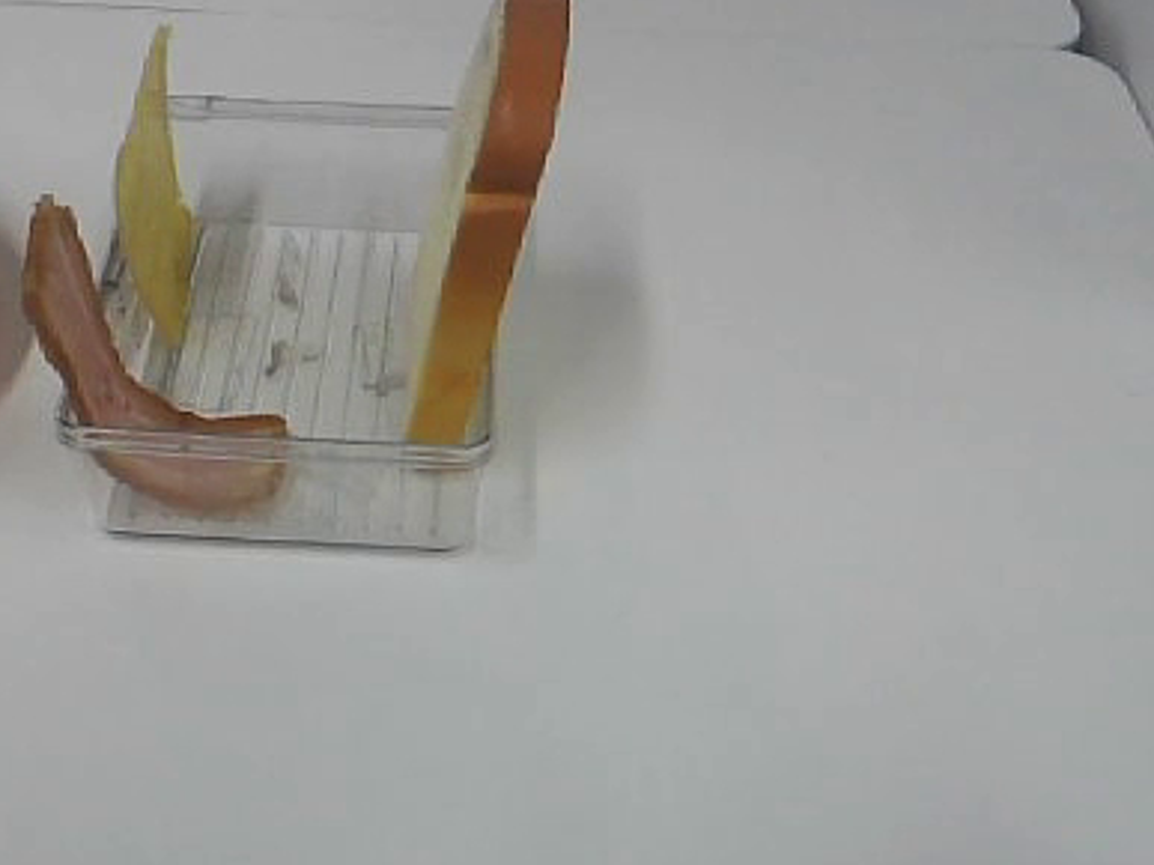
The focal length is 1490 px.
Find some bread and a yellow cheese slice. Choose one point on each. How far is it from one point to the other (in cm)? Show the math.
Bread: at (517, 73), depth ≈ 42.5 cm
Yellow cheese slice: at (150, 213), depth ≈ 52.3 cm
Difference in the image plane ≈ 12.1 cm
Depth difference = 52.3 − 42.5 = 9.8 cm
Total distance = √(difference in the image plane² + depth difference²) = √(12.1² + 9.8²) = 15.6 cm
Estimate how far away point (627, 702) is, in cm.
44.3
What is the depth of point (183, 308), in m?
0.552
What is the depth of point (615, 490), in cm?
50.0
